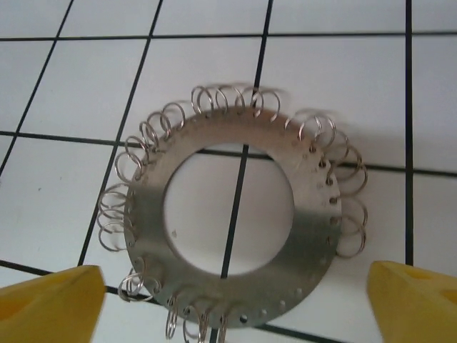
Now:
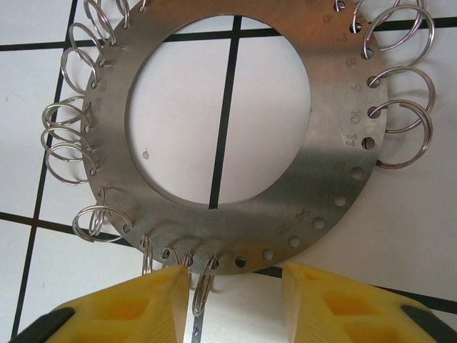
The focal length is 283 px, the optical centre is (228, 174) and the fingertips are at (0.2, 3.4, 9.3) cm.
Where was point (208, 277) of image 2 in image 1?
[220, 330]
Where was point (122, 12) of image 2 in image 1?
[165, 129]
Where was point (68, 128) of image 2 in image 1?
[115, 210]
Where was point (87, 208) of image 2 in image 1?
[130, 273]
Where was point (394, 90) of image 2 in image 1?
[344, 209]
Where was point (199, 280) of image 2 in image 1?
[212, 333]
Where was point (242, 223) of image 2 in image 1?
[246, 289]
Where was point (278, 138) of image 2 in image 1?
[272, 230]
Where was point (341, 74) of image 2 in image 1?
[313, 194]
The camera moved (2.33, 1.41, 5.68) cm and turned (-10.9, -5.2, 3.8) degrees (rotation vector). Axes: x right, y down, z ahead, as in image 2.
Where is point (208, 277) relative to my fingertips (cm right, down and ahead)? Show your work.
Match in image 1: (220, 330)
Lens distortion: small
With the camera's turn undone = (220, 330) rotated by (10.9, 5.2, -3.8) degrees = (253, 265)
Disparity in x = 253 - 208 = 45 px
Pixels from centre = 253 - 228 = 25 px
Depth = (focal length * move right - pixels from centre * move ahead) / disparity = (283 * 2.33 - 25 * 5.68) / 45 = (659.39 - 142) / 45 = 517.39 / 45 = 11.5 cm
Right of the camera = (x - centre x) * depth / focal length = (208 - 228) * 11.5 / 283 = -0.8 cm
Down from the camera = (y - centre y) * depth / focal length = (277 - 174) * 11.5 / 283 = 4.2 cm
From the fingertips = (right, down, depth) - fingertips = (-0.8, 4.2, 11.5) - (0.2, 3.4, 9.3) = (-1.0, 0.8, 2.2) cm
Between the fingers? no
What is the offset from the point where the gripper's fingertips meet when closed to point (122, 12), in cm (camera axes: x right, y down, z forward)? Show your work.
Match in image 1: (165, 129)
Lens distortion: small
With the camera's turn undone = (165, 129) rotated by (10.9, 5.2, -3.8) degrees = (184, 76)
Disparity in y = 76 - 12 = 64 px
Pixels from centre = 76 - 174 = -98 px
Depth = (focal length * move down - pixels from centre * move ahead) / disparity = (283 * 1.41 - (-98) * 5.68) / 64 = (399.03 - (-556.64)) / 64 = 955.67 / 64 = 14.9 cm
Right of the camera = (x - centre x) * depth / focal length = (122 - 228) * 14.9 / 283 = -5.6 cm
Down from the camera = (y - centre y) * depth / focal length = (12 - 174) * 14.9 / 283 = -8.5 cm
From the fingertips = (right, down, depth) - fingertips = (-5.6, -8.5, 14.9) - (0.2, 3.4, 9.3) = (-5.8, -11.9, 5.6) cm
Between the fingers? no
